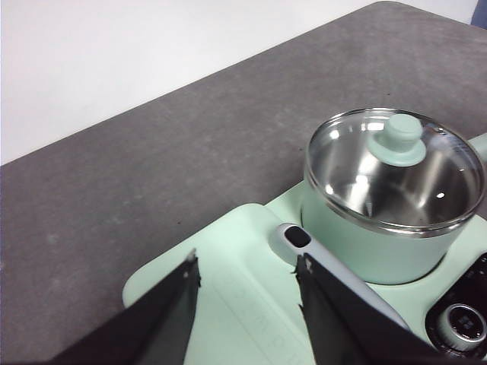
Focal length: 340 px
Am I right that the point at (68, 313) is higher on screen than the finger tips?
no

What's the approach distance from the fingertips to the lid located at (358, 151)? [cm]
22.8

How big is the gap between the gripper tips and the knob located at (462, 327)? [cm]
24.8

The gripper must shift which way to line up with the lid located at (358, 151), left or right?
right

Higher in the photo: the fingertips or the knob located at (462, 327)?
the fingertips

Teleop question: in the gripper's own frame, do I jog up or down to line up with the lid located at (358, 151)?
down

